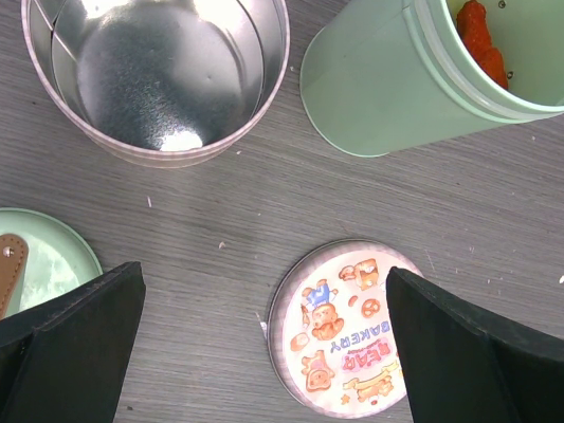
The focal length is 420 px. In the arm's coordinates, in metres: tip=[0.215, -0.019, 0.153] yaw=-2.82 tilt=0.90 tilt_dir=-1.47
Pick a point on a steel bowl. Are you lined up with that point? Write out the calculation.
Steel bowl: at (162, 62)
Where the gripper would land, going straight down: (211, 247)
Error right in the image ≈ -0.034 m
Error up in the image ≈ 0.123 m
Image right, in the arm's axes = (cos(yaw), sin(yaw)) = (cos(-2.82), sin(-2.82)) = (-0.949, -0.316)
Image up, in the arm's axes = (-sin(yaw), cos(yaw)) = (0.316, -0.949)
Move = error right × image right + error up × image up = -0.034 × (-0.949, -0.316) + 0.123 × (0.316, -0.949) = (0.071, -0.106) m
Goal = tip + move = (0.215, -0.019) + (0.071, -0.106) = (0.286, -0.125) m
Length of the move = √(0.071² + (-0.106)²) = 0.128 m
Lined up (within 0.02 m)? 0.128 ≥ 0.02, so no
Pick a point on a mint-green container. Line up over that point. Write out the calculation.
Mint-green container: at (393, 81)
Where the gripper would land, going straight down: (211, 247)
Error right in the image ≈ 0.071 m
Error up in the image ≈ 0.086 m
Image right, in the arm's axes = (cos(yaw), sin(yaw)) = (cos(-2.82), sin(-2.82)) = (-0.949, -0.316)
Image up, in the arm's axes = (-sin(yaw), cos(yaw)) = (0.316, -0.949)
Move = error right × image right + error up × image up = 0.071 × (-0.949, -0.316) + 0.086 × (0.316, -0.949) = (-0.040, -0.104) m
Goal = tip + move = (0.215, -0.019) + (-0.040, -0.104) = (0.175, -0.123) m
Length of the move = √((-0.040)² + (-0.104)²) = 0.111 m
Lined up before moving (within 0.02 m)? 0.111 ≥ 0.02, so no
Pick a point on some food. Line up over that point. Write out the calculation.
Food: at (473, 29)
Where the gripper would land, going straight down: (211, 247)
Error right in the image ≈ 0.141 m
Error up in the image ≈ 0.132 m
Image right, in the arm's axes = (cos(yaw), sin(yaw)) = (cos(-2.82), sin(-2.82)) = (-0.949, -0.316)
Image up, in the arm's axes = (-sin(yaw), cos(yaw)) = (0.316, -0.949)
Move = error right × image right + error up × image up = 0.141 × (-0.949, -0.316) + 0.132 × (0.316, -0.949) = (-0.092, -0.170) m
Goal = tip + move = (0.215, -0.019) + (-0.092, -0.170) = (0.123, -0.189) m
Length of the move = √((-0.092)² + (-0.170)²) = 0.193 m
Lined up before moving (within 0.02 m)? 0.193 ≥ 0.02, so no
